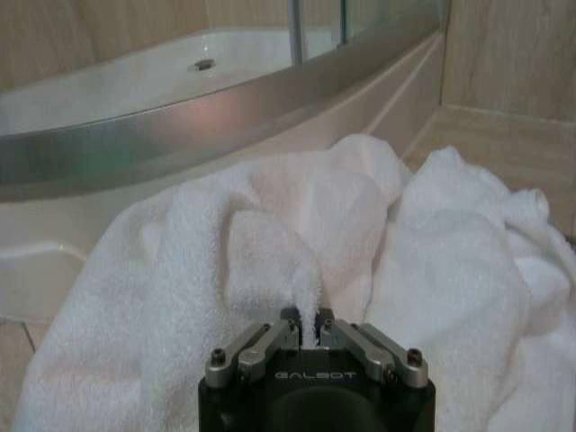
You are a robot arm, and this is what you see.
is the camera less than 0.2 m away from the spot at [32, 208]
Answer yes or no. no
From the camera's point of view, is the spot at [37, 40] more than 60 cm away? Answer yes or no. yes
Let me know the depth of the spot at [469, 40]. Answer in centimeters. 59.6 cm
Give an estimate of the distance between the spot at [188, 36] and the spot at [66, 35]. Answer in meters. 0.374 m
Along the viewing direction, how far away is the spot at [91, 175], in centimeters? 32.8 cm
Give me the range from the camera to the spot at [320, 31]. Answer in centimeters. 39.9 cm
